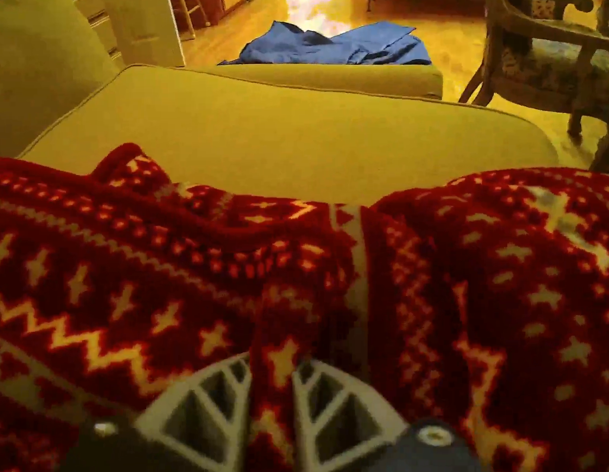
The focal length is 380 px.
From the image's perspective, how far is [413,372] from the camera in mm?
118

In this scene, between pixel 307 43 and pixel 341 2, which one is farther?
pixel 341 2

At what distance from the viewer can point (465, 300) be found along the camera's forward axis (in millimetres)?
121

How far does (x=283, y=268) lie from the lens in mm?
121

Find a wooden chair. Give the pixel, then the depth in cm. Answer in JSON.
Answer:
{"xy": [559, 41], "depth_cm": 105.0}

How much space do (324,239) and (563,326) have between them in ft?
0.253

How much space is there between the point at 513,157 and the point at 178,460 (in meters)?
0.494

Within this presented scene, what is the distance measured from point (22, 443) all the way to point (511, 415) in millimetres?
144

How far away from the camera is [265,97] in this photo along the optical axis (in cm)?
53.8

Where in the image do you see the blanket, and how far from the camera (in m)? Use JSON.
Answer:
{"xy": [98, 298], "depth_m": 0.121}

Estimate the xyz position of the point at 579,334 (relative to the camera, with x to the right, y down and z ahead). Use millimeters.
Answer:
(76, 26, 99)

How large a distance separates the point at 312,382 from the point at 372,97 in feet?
1.697

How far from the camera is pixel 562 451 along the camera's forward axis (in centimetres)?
8.3

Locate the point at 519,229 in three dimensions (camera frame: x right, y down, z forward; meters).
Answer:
(0.072, -0.002, 0.127)

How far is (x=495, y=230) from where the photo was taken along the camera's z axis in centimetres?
12.6

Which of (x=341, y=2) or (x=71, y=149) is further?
(x=341, y=2)

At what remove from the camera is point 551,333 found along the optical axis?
9.9cm

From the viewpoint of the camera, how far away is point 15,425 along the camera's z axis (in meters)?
0.100

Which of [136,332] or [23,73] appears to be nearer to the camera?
[136,332]
